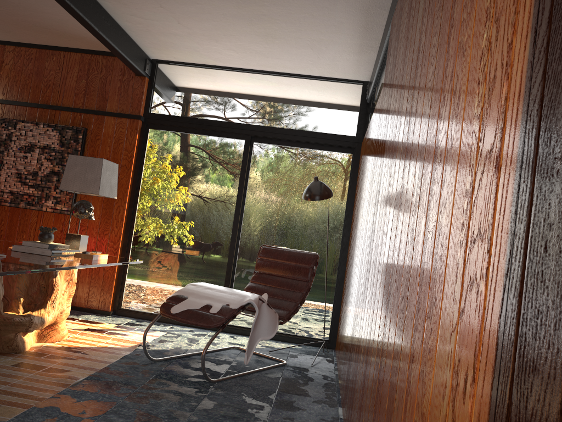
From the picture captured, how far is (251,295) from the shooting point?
3.29 metres

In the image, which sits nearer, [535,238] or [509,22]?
[535,238]

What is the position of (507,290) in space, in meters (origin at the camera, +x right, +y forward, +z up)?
(0.28, 0.61, -0.10)

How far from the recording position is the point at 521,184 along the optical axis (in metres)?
0.61

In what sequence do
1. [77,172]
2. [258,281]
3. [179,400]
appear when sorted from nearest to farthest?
1. [179,400]
2. [77,172]
3. [258,281]

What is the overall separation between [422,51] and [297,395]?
7.40 feet

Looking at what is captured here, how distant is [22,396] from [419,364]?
2184mm

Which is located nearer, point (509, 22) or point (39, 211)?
point (509, 22)

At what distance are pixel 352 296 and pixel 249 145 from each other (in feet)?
6.81

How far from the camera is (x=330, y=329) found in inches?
182

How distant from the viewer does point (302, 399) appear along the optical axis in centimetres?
298

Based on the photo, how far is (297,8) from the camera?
3.44 m

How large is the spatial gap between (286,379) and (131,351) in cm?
114

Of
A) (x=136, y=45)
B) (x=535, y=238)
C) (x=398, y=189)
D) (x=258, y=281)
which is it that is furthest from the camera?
(x=136, y=45)

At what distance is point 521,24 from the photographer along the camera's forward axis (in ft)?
2.24

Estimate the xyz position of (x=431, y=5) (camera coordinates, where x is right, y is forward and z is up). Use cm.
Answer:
(47, 152, 64)

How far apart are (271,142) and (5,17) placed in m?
2.63

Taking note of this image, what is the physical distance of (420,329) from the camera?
1064 millimetres

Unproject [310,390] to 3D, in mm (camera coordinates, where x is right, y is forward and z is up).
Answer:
(191, 3172, -1171)

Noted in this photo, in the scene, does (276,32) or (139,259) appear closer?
(276,32)

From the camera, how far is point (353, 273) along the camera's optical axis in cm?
348

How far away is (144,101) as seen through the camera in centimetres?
486

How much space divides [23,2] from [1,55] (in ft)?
4.18
